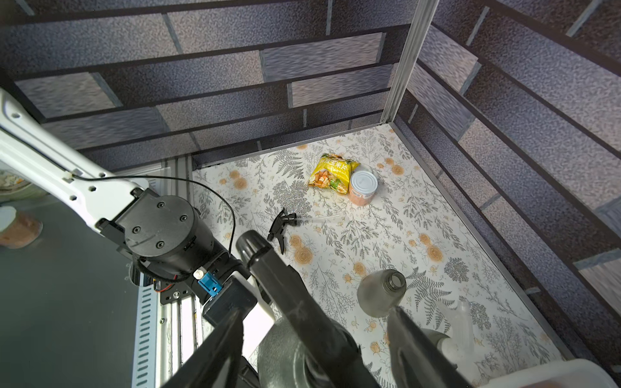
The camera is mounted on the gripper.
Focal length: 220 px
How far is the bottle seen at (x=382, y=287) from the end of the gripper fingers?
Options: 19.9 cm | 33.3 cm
33.3 cm
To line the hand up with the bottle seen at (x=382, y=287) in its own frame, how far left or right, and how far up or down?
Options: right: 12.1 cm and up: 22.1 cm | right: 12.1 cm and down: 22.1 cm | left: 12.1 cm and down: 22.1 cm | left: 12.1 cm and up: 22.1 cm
right: 12.1 cm and down: 22.1 cm
